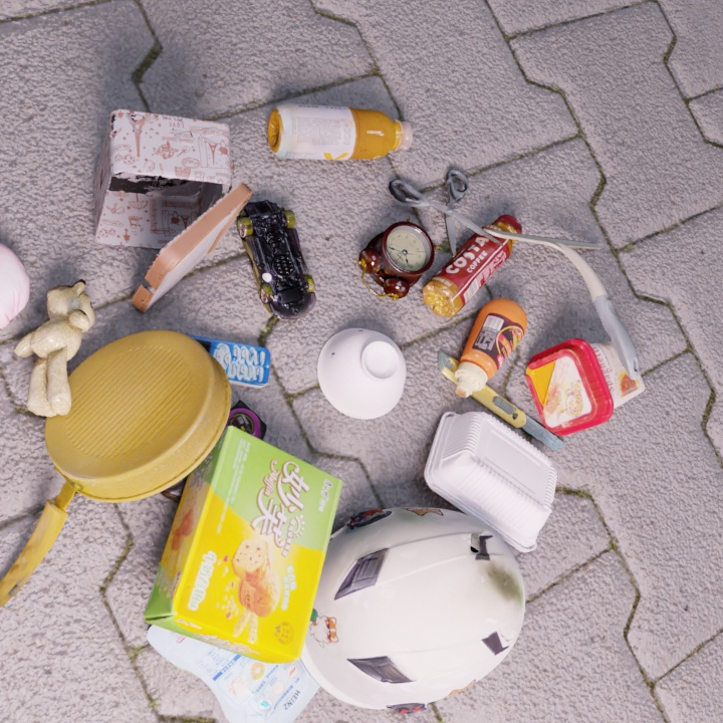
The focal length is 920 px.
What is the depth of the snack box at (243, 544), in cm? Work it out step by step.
Edge pixels: (282, 449), (219, 646)
True span ≈ 21.9 cm
Span in pixels = √((282 - 219)² + (646 - 449)²) = 207 px
Distance from the camera = focal length · true span / span in pixels = 920 · 21.9 / 207 = 97.3 cm
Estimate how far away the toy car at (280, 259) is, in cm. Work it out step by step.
Edge pixels: (259, 200), (298, 317)
True span ≈ 15.1 cm
Span in pixels = √((298 - 259)² + (317 - 200)²) = 123 px
Distance from the camera = focal length · true span / span in pixels = 920 · 15.1 / 123 = 112.9 cm
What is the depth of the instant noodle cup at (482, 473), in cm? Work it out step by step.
Edge pixels: (435, 433), (549, 515)
True span ≈ 17.5 cm
Span in pixels = √((549 - 435)² + (515 - 433)²) = 140 px
Distance from the camera = focal length · true span / span in pixels = 920 · 17.5 / 140 = 115.0 cm
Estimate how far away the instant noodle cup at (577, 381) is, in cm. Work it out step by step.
Edge pixels: (539, 416), (639, 373)
True span ≈ 14.6 cm
Span in pixels = √((639 - 539)² + (416 - 373)²) = 109 px
Distance from the camera = focal length · true span / span in pixels = 920 · 14.6 / 109 = 123.2 cm
